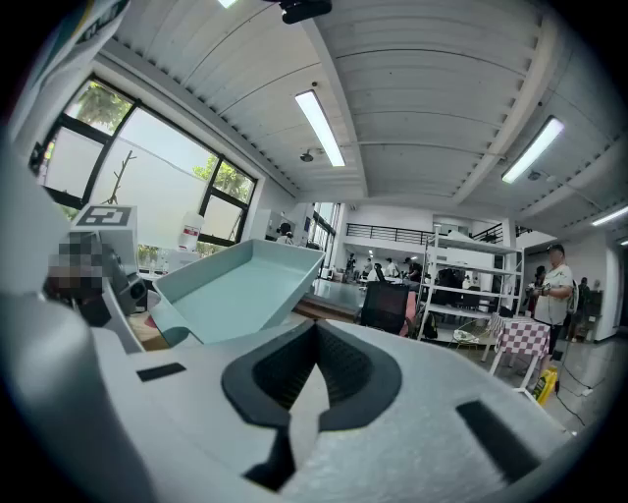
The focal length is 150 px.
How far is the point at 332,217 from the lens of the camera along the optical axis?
5.566 m

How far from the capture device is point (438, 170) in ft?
6.581

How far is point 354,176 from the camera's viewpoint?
293.6 cm

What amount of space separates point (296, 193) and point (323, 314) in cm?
323.9

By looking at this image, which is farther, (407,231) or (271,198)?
(407,231)

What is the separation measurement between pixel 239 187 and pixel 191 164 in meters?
1.106

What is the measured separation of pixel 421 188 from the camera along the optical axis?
267.6 cm

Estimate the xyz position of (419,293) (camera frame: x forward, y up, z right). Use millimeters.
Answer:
(2772, -983, 2292)

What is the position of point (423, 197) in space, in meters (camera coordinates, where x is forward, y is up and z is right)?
(2.833, 1.156, 2.477)

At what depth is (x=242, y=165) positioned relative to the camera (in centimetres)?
263.5

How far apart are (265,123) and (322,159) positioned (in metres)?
1.217

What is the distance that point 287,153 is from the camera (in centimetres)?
256.5

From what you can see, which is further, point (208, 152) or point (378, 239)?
point (378, 239)

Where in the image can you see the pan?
[235, 290]

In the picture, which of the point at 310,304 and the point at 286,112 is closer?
the point at 286,112

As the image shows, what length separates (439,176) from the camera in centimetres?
213.5

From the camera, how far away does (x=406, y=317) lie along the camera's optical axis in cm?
149.7

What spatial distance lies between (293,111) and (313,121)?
1.598 ft
